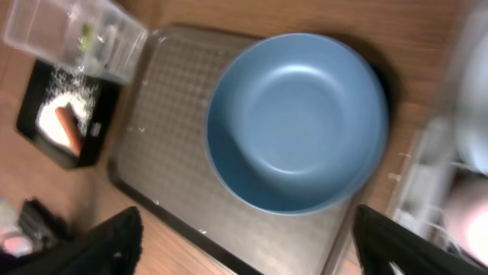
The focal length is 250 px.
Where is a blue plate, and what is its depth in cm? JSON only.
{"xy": [297, 118], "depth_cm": 31.4}
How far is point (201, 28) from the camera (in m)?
0.403
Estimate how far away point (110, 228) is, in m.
0.075
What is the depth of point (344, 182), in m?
0.251
